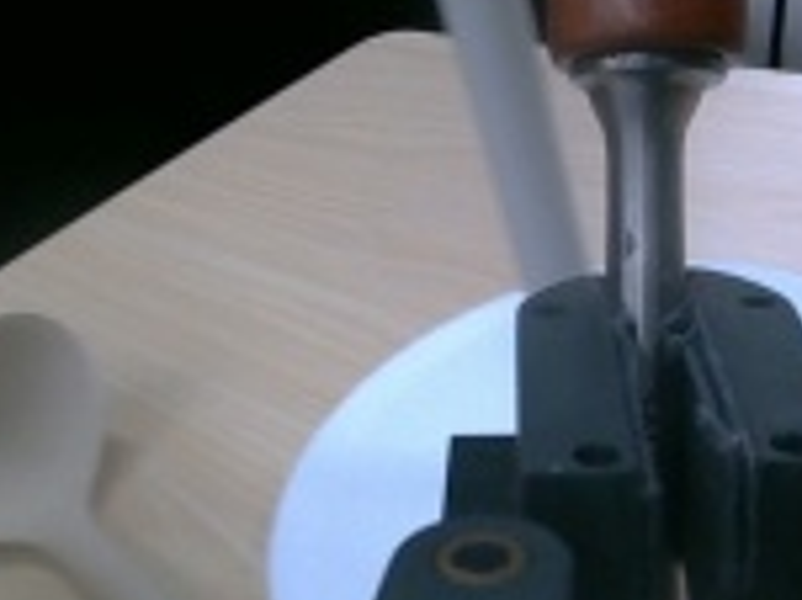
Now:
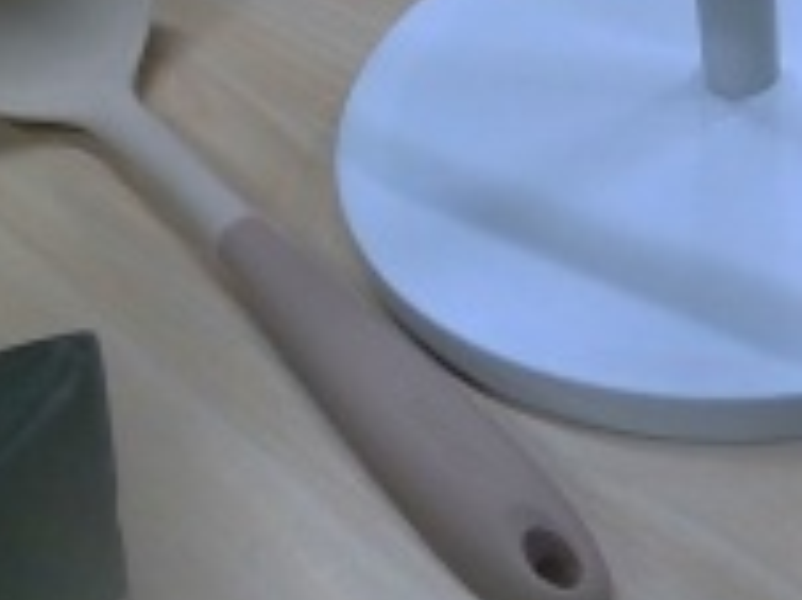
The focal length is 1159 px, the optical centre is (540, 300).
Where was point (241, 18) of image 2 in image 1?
[182, 426]
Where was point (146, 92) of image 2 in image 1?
[100, 508]
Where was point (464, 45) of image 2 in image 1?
[374, 452]
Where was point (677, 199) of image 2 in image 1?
hidden
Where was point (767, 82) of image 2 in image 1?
hidden
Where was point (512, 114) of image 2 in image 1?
[416, 519]
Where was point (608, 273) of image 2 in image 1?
out of view
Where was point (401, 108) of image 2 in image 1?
[321, 519]
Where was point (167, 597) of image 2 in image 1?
out of view
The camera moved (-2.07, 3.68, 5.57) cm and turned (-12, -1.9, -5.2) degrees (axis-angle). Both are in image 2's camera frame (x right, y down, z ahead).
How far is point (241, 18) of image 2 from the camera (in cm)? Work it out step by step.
Match in image 1: (182, 426)
Lens distortion: small
Corrected for the turn = (182, 426) rotated by (12, 1.9, 5.2) degrees = (224, 152)
Shift in y = 152 - 18 = 134 px
Pixels from centre = 152 - 300 = -148 px
Depth = (focal length × move down - pixels from centre × move ahead) / shift = (1159 × 3.68 - (-148) × 5.57) / 134 = (4265.12 - (-824.36)) / 134 = 5089.48 / 134 = 38.0 cm
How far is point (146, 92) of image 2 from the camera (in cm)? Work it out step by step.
Match in image 1: (100, 508)
Lens distortion: small
Corrected for the turn = (100, 508) rotated by (12, 1.9, 5.2) degrees = (143, 224)
Shift in y = 224 - 92 = 132 px
Pixels from centre = 224 - 300 = -76 px
Depth = (focal length × move down - pixels from centre × move ahead) / shift = (1159 × 3.68 - (-76) × 5.57) / 132 = (4265.12 - (-423.32)) / 132 = 4688.44 / 132 = 35.5 cm
